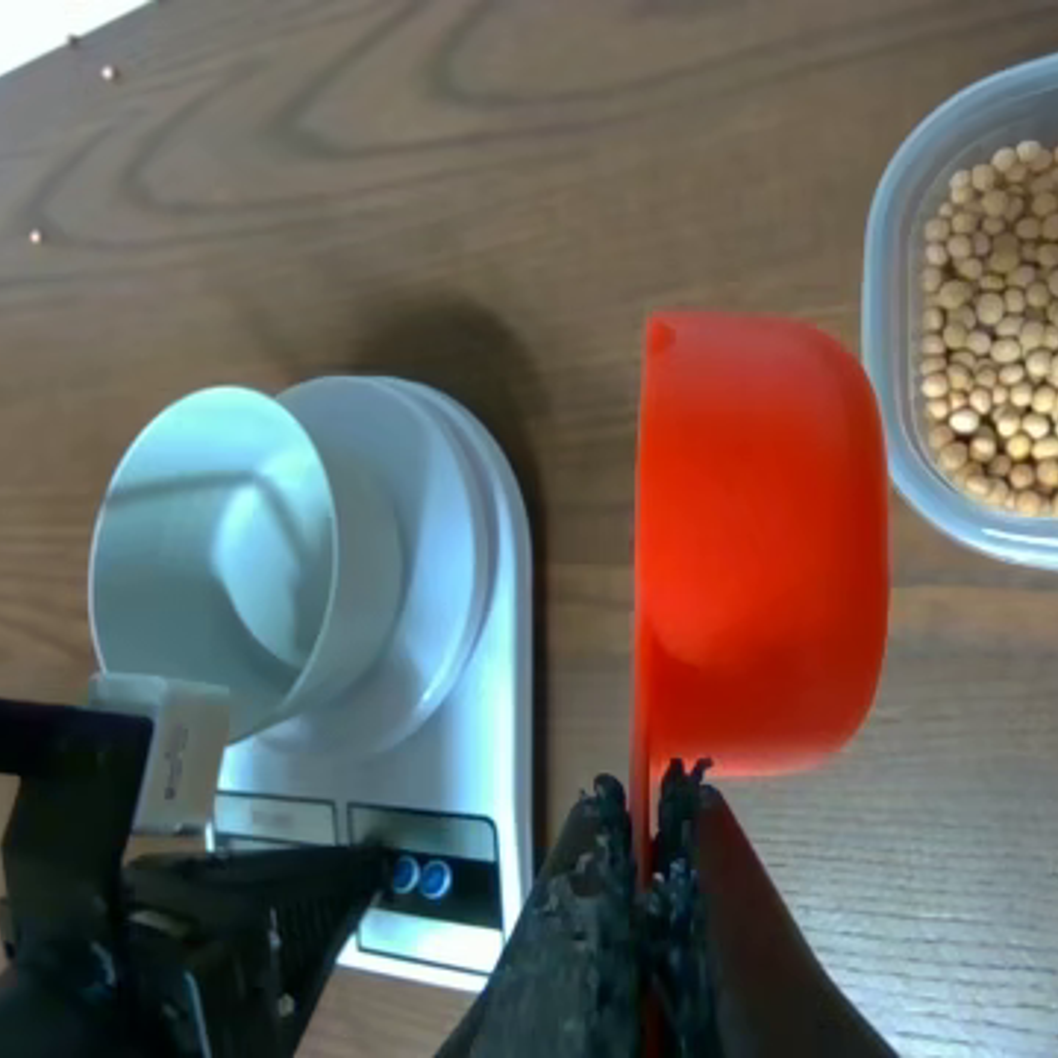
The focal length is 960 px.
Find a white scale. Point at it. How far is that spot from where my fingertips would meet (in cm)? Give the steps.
Where the fingertips would meet: at (618, 874), depth: about 9.5 cm
White scale: at (398, 768), depth: about 34.2 cm
Ahead = object depth - fingertip depth = 34.2 - 9.5 = 24.7 cm
Right of the fingertips: about -7.9 cm
Down from the fingertips: about 5.3 cm
Distance = sqrt(ahead^2 + right^2 + down^2) = sqrt(24.7^2 + (-7.9)^2 + 5.3^2) = 26.5 cm
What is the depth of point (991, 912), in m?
0.27
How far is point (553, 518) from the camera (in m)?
0.35
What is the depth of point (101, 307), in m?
0.49
